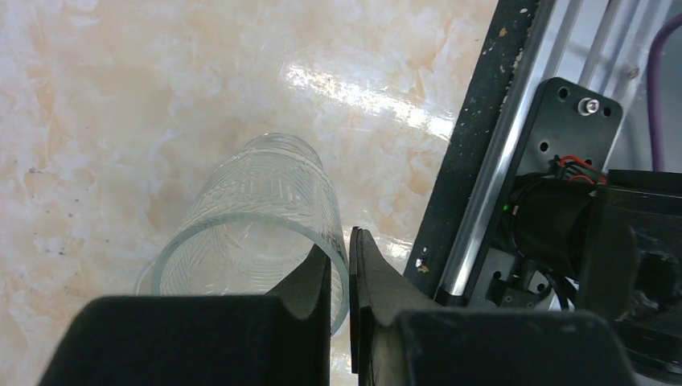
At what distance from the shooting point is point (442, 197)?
0.866 feet

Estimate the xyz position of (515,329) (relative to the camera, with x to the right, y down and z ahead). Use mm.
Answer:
(16, 13, 32)

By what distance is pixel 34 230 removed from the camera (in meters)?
0.21

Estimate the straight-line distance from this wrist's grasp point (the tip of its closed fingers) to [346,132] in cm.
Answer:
10.6

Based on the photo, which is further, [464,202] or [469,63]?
[464,202]

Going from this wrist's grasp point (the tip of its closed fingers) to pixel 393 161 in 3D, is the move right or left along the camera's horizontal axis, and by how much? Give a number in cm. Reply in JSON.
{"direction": "right", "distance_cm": 3.3}

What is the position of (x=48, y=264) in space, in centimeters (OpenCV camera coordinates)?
(-18.6, 4.4, 21.4)

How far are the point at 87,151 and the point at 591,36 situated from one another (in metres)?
0.35

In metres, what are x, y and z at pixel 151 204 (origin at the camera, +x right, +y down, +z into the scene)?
(-0.124, 0.007, 0.220)

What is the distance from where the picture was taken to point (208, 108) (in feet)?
0.71

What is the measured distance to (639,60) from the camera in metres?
0.26

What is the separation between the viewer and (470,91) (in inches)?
10.10

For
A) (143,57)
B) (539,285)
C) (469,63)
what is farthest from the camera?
(539,285)

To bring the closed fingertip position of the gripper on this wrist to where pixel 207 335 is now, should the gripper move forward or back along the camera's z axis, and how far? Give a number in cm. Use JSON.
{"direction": "back", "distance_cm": 11.2}

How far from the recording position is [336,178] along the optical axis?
9.41 inches

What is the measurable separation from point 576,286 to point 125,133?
0.30m

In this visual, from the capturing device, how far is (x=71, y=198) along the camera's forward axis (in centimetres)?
21.1

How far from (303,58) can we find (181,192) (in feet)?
0.38

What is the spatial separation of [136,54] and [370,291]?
21.0 centimetres

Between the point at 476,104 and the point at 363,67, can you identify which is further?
the point at 476,104

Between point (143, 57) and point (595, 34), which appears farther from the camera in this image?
point (595, 34)

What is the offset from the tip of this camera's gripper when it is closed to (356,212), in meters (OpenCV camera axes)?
(0.007, -0.006, 0.096)

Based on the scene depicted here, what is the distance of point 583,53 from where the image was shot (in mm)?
256

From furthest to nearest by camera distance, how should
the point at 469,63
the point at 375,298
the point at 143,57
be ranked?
the point at 469,63 → the point at 143,57 → the point at 375,298

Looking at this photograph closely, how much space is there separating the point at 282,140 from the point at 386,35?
9.8cm

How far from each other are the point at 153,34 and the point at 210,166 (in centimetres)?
8.5

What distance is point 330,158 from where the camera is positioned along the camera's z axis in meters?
0.24
